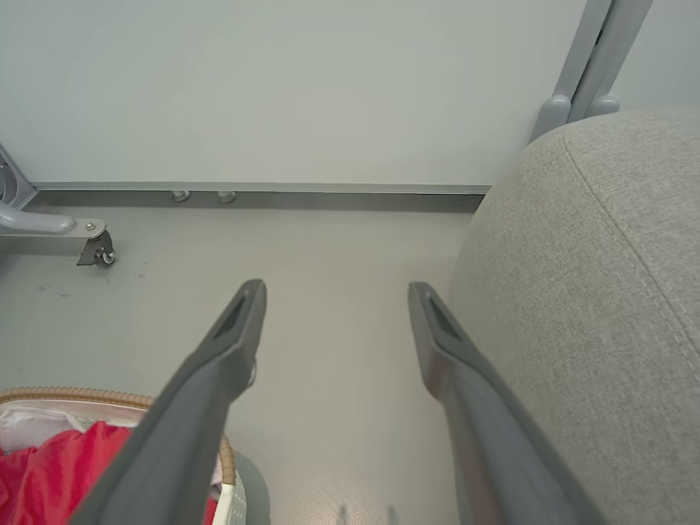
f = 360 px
Measured from the camera, the farther of point 644,68 and point 551,164 is point 644,68.
Measured from the camera, the farther of point 215,398 and point 188,82 is point 188,82.
Measured from the camera, the farther of point 515,88 and point 85,154 is point 85,154.
The picture puts point 541,131 at a depth of 55 centimetres.
Point 85,154 lies at a distance from point 541,131 of about 77 centimetres.
Point 515,88 and point 188,82 sit about 47 centimetres from each other.
